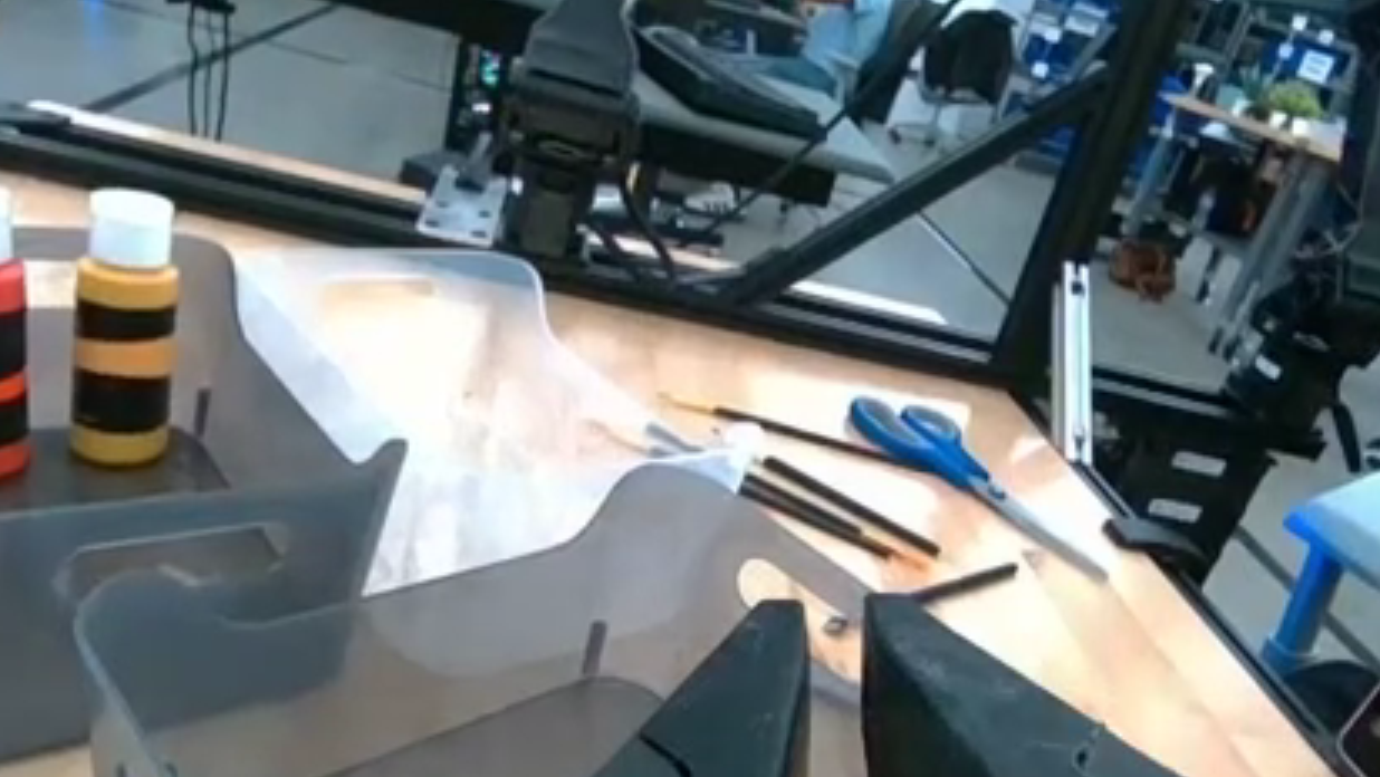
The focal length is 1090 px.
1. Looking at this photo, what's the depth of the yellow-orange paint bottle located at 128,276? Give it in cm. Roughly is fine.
It's about 40 cm away.
